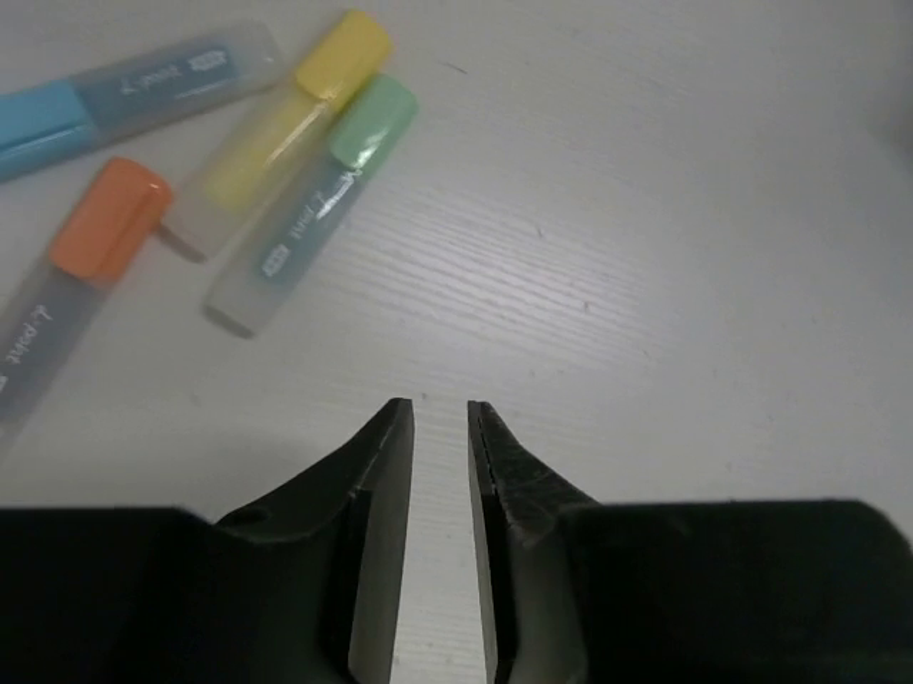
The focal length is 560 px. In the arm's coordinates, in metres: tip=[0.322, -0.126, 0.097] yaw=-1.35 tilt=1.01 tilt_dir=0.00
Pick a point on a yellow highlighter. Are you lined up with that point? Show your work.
Yellow highlighter: pixel (267, 150)
Where the gripper would land if lowered vertically: (379, 405)
Gap right in the picture ≈ -0.046 m
Gap up in the picture ≈ 0.097 m
Picture right, in the arm's axes = (cos(yaw), sin(yaw)) = (cos(-1.35), sin(-1.35)) = (0.219, -0.976)
Picture up, in the arm's axes = (-sin(yaw), cos(yaw)) = (0.976, 0.219)
Move = gap right · picture right + gap up · picture up = -0.046 · (0.219, -0.976) + 0.097 · (0.976, 0.219) = (0.085, 0.066) m
Goal = tip + move = (0.322, -0.126) + (0.085, 0.066) = (0.407, -0.060) m
Length of the move = √(0.085² + 0.066²) = 0.108 m
Lined up (within 0.02 m)? 0.108 ≥ 0.02, so no
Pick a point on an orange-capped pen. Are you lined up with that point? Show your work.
Orange-capped pen: pixel (46, 319)
Where the gripper would land if lowered vertically: (379, 405)
Gap right in the picture ≈ -0.119 m
Gap up in the picture ≈ 0.032 m
Picture right, in the arm's axes = (cos(yaw), sin(yaw)) = (cos(-1.35), sin(-1.35)) = (0.219, -0.976)
Picture up, in the arm's axes = (-sin(yaw), cos(yaw)) = (0.976, 0.219)
Move = gap right · picture right + gap up · picture up = -0.119 · (0.219, -0.976) + 0.032 · (0.976, 0.219) = (0.005, 0.123) m
Goal = tip + move = (0.322, -0.126) + (0.005, 0.123) = (0.327, -0.003) m
Length of the move = √(0.005² + 0.123²) = 0.123 m
Lined up (within 0.02 m)? 0.123 ≥ 0.02, so no
